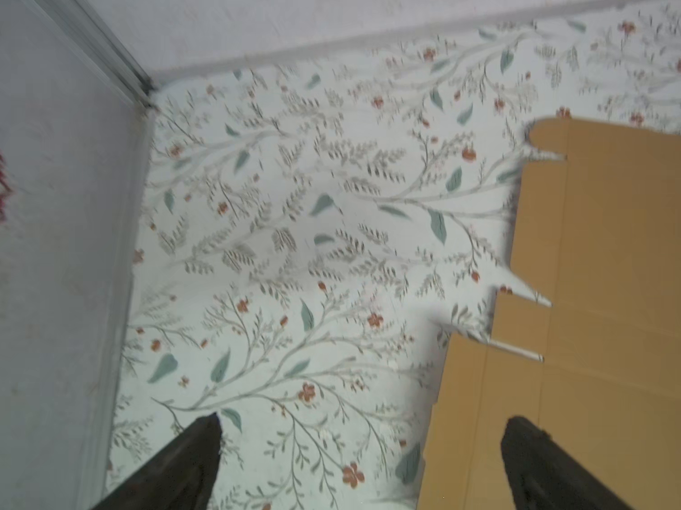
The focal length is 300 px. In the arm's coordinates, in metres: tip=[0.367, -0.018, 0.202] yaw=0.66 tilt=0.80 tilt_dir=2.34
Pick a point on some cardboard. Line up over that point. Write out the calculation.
Cardboard: at (661, 259)
Spot straight below the gripper: (390, 390)
Offset right in the image ≈ 0.253 m
Offset up in the image ≈ 0.106 m
Image right, in the arm's axes = (cos(yaw), sin(yaw)) = (cos(0.66), sin(0.66)) = (0.790, 0.613)
Image up, in the arm's axes = (-sin(yaw), cos(yaw)) = (-0.613, 0.790)
Move = offset right * image right + offset up * image up = 0.253 * (0.790, 0.613) + 0.106 * (-0.613, 0.790) = (0.135, 0.239) m
Goal = tip + move = (0.367, -0.018) + (0.135, 0.239) = (0.502, 0.221) m
Length of the move = sqrt(0.135^2 + 0.239^2) = 0.274 m
Lined up before moving (within 0.02 m)? 0.274 >= 0.02, so no
